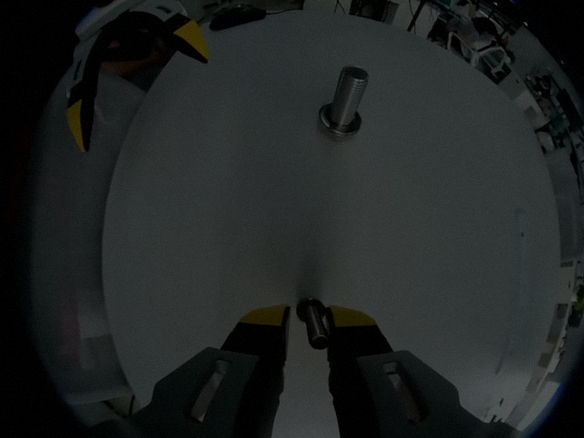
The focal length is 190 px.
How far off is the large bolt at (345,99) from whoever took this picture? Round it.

11 cm

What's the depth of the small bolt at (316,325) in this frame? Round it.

9 cm

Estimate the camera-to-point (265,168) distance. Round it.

15 cm

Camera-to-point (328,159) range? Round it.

15 cm

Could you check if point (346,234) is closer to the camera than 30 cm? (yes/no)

yes

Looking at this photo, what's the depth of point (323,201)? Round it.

15 cm

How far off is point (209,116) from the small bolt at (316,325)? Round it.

20 cm

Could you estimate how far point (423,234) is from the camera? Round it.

14 cm

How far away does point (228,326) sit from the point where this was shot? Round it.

13 cm

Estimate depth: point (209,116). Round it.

16 cm

